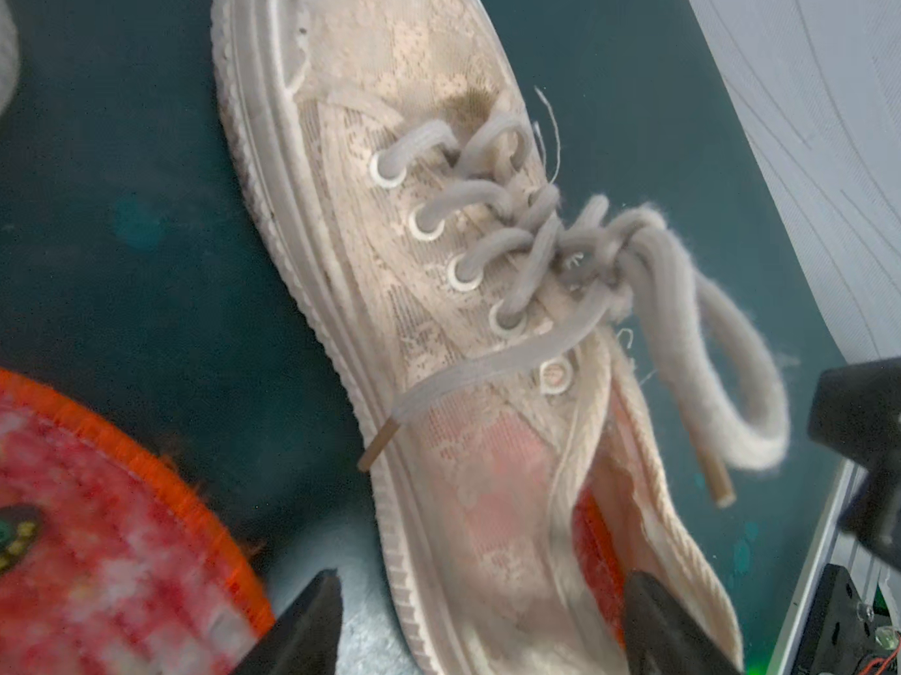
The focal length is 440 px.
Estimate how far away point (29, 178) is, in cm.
11.0
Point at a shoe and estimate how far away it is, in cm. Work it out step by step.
Pixel: (402, 196)
Edge pixels: (345, 387), (690, 261)
Size in pixels = √((690 − 345)² + (387 − 261)²) = 367 px
Physical size ≈ 9.8 cm
Distance from the camera = focal length × physical size / size in pixels = 440 × 9.8 / 367 = 11.7 cm
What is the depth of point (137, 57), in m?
0.13
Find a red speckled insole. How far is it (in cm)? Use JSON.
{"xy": [94, 609], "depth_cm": 10.1}
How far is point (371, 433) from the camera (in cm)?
13.3
